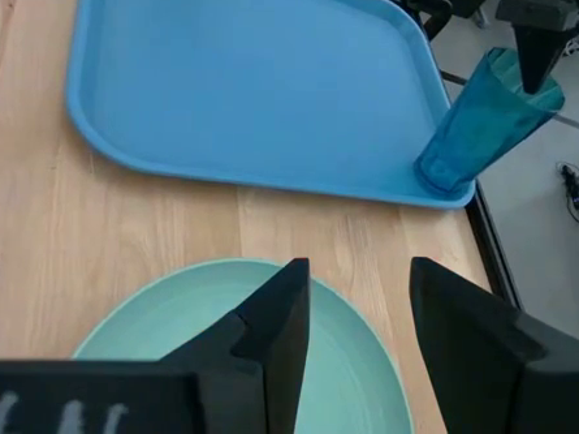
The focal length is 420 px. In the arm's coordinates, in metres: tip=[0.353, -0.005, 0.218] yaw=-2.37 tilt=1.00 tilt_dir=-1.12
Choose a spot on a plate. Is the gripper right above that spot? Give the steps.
Plate: at (351, 402)
Going straight down, the gripper lands at: (186, 390)
Offset right in the image: about 0.122 m
Offset up in the image: about 0.000 m
Image right, in the arm's axes = (cos(yaw), sin(yaw)) = (cos(-2.37), sin(-2.37)) = (-0.717, -0.697)
Image up, in the arm's axes = (-sin(yaw), cos(yaw)) = (0.697, -0.717)
Move = offset right * image right + offset up * image up = 0.122 * (-0.717, -0.697) + 0.000 * (0.697, -0.717) = (-0.087, -0.085) m
Goal = tip + move = (0.353, -0.005) + (-0.087, -0.085) = (0.266, -0.090) m
Distance to move = sqrt((-0.087)^2 + (-0.085)^2) = 0.122 m
Lined up (within 0.02 m)? 0.122 >= 0.02, so no
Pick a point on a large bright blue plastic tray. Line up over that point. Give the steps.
Large bright blue plastic tray: at (254, 80)
Going straight down, the gripper lands at: (186, 390)
Offset right in the image: about 0.019 m
Offset up in the image: about 0.295 m
Image right, in the arm's axes = (cos(yaw), sin(yaw)) = (cos(-2.37), sin(-2.37)) = (-0.717, -0.697)
Image up, in the arm's axes = (-sin(yaw), cos(yaw)) = (0.697, -0.717)
Move = offset right * image right + offset up * image up = 0.019 * (-0.717, -0.697) + 0.295 * (0.697, -0.717) = (0.192, -0.225) m
Goal = tip + move = (0.353, -0.005) + (0.192, -0.225) = (0.545, -0.230) m
Distance to move = sqrt(0.192^2 + (-0.225)^2) = 0.296 m
Lined up before moving (within 0.02 m)? 0.296 >= 0.02, so no
